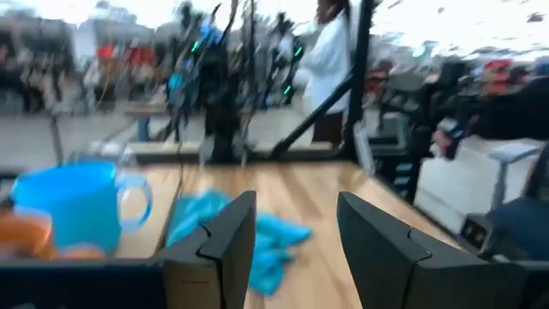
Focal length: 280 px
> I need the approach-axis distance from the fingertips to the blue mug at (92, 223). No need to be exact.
The blue mug at (92, 223) is 15cm ahead.
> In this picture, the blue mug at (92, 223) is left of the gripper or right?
Left.
